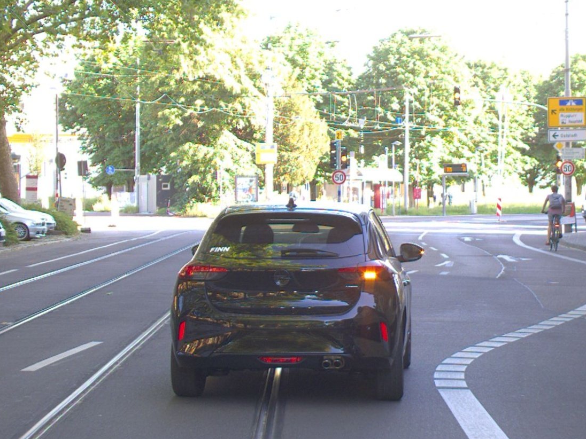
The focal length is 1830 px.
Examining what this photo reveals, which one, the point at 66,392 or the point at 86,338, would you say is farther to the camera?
the point at 86,338

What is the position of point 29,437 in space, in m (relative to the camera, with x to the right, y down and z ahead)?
(-1.63, 1.34, 11.40)

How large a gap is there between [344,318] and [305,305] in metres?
0.28

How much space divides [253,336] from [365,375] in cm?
81

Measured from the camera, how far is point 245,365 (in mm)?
12598

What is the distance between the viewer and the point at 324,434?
11471mm

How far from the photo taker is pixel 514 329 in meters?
20.7

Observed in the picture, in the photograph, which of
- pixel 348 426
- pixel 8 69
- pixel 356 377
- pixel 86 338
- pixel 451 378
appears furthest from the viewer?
pixel 8 69

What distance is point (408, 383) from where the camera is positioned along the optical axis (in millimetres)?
12739

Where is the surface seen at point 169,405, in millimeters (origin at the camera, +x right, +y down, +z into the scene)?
(-882, 1317, 13111)

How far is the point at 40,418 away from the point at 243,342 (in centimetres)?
146

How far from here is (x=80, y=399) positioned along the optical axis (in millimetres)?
13556

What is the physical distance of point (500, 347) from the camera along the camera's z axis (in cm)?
1838

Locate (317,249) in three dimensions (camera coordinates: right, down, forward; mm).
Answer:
(175, 208, 12806)

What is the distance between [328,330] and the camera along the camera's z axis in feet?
40.8

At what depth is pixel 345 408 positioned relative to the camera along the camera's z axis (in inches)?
507

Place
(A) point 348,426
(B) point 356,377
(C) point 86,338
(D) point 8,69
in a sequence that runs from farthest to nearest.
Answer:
(D) point 8,69, (C) point 86,338, (B) point 356,377, (A) point 348,426

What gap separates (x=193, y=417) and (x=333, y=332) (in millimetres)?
1158

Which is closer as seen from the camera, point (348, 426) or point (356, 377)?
point (348, 426)

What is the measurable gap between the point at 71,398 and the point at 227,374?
1.60m

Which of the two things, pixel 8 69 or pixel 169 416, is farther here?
pixel 8 69

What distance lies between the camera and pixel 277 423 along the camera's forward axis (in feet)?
40.6

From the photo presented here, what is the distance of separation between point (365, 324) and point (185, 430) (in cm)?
148
